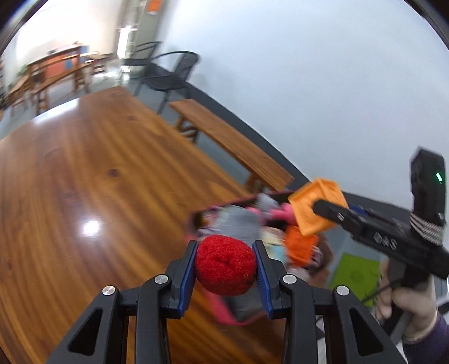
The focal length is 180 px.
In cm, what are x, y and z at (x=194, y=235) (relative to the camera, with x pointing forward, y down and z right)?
(23.6, 7.3, -4.2)

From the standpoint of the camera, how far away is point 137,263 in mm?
227

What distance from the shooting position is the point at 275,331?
0.21m

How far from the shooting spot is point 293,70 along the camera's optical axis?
120.1 centimetres

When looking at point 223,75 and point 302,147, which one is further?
point 223,75

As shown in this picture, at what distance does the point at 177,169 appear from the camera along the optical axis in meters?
0.37

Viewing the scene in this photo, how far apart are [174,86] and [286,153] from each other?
1.25 meters

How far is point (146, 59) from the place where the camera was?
2.00m

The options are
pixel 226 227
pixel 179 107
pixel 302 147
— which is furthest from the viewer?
pixel 302 147

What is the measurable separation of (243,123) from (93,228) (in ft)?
5.62

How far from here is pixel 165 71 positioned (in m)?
2.31

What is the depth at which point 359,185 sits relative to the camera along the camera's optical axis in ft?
3.88

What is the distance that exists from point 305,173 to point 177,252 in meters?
1.49

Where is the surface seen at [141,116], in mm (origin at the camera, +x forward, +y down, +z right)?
(472, -202, -246)

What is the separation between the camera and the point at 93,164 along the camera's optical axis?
310 millimetres

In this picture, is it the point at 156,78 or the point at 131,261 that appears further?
the point at 156,78

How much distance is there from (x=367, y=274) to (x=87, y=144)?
1210 millimetres
